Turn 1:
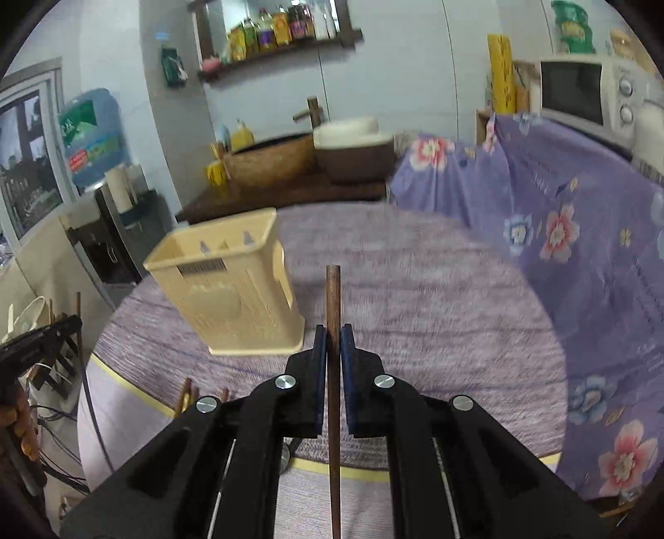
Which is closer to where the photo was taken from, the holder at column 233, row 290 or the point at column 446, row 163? the holder at column 233, row 290
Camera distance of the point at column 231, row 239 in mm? Its depth is about 272 millimeters.
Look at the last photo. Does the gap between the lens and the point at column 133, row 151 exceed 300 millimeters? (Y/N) Y.
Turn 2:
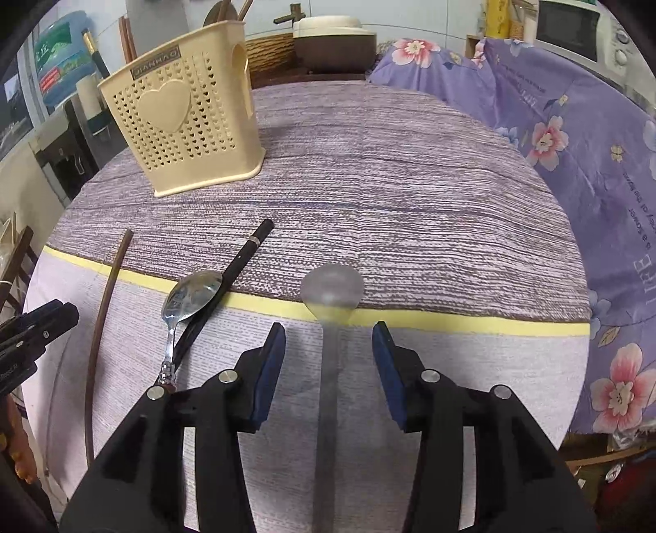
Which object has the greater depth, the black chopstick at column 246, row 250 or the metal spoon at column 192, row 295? Farther: the black chopstick
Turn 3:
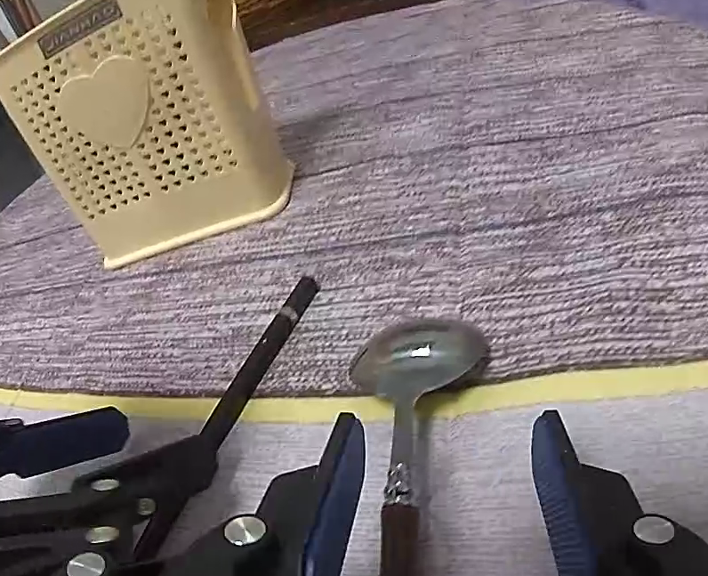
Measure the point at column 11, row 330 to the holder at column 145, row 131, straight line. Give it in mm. They're about 180 millimeters apart.
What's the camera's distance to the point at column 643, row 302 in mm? 172 millimeters, roughly.
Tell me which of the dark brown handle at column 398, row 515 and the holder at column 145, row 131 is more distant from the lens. The holder, it's more distant.
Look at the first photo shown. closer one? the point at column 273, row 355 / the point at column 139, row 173 Should be the point at column 273, row 355.
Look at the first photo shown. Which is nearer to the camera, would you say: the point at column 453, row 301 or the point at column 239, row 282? The nearer one is the point at column 239, row 282.
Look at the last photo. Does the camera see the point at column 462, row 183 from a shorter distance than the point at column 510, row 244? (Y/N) N.
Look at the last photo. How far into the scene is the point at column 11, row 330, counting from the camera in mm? Approximately 330 millimeters.
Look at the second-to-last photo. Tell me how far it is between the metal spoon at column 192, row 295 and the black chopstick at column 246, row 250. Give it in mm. I get 49 millimeters.
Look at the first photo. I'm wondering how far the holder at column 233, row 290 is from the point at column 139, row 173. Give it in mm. 1016 millimeters or so.
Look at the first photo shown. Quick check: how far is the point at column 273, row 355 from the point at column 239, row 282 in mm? My estimate is 120 millimeters.
